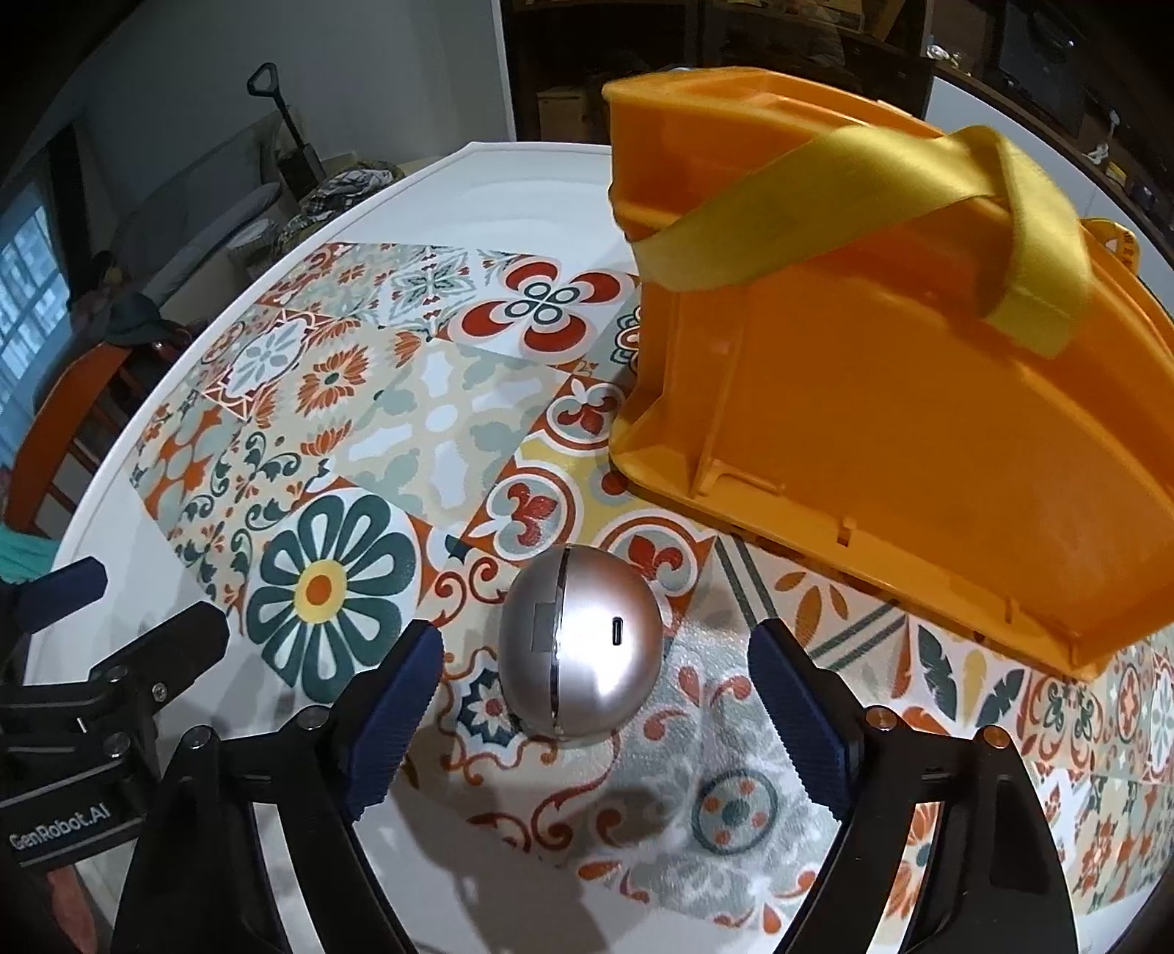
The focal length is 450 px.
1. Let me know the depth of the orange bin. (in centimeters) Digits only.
8.7
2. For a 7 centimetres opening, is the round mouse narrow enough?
Yes.
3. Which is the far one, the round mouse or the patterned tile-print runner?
patterned tile-print runner
